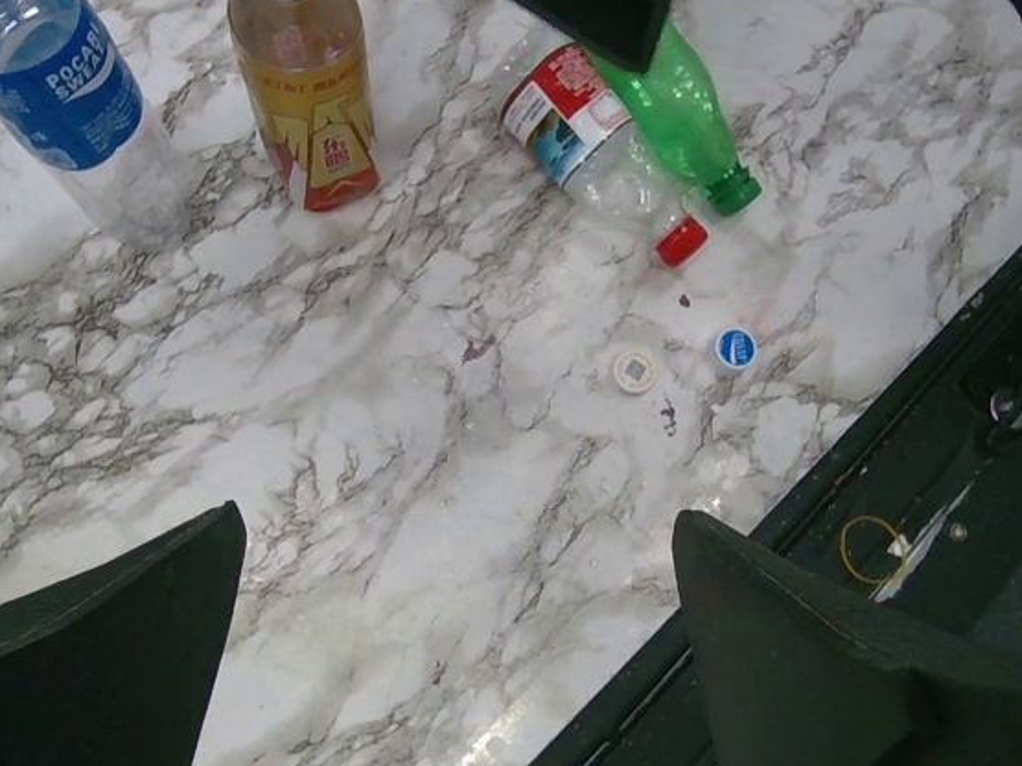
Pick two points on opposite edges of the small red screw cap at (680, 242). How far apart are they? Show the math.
True size ~ 3.2 cm
Endpoints: (662, 261), (700, 223)
Size in the image = sqrt((700 - 662)**2 + (261 - 223)**2) = 54 px
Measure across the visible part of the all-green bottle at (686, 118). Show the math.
True size ~ 5.1 cm
Endpoints: (648, 143), (716, 99)
Size in the image = sqrt((716 - 648)**2 + (143 - 99)**2) = 81 px
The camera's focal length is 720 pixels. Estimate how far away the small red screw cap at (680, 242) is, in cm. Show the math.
Distance from the camera = focal length * true size / size in the image = 720 * 3.2 / 54 = 42.7 cm
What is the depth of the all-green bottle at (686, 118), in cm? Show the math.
Distance from the camera = focal length * true size / size in the image = 720 * 5.1 / 81 = 45.3 cm
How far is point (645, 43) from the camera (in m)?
0.197
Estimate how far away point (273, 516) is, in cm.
43.7
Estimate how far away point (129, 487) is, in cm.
43.0
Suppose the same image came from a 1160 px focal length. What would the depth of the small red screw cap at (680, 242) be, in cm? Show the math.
Distance from the camera = focal length * true size / size in the image = 1160 * 3.2 / 54 = 68.7 cm
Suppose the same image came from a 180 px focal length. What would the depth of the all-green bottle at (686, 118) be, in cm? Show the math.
Distance from the camera = focal length * true size / size in the image = 180 * 5.1 / 81 = 11.3 cm
